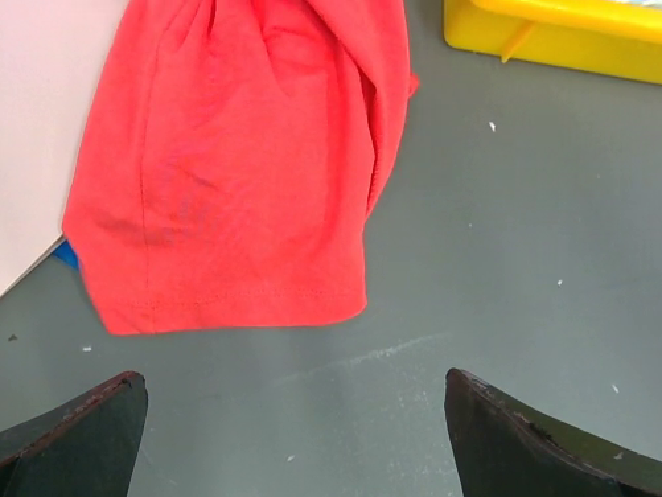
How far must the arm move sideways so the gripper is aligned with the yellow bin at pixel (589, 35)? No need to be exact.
From here, 7 inches to the right.
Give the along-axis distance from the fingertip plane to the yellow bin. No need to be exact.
Roughly 9 inches.
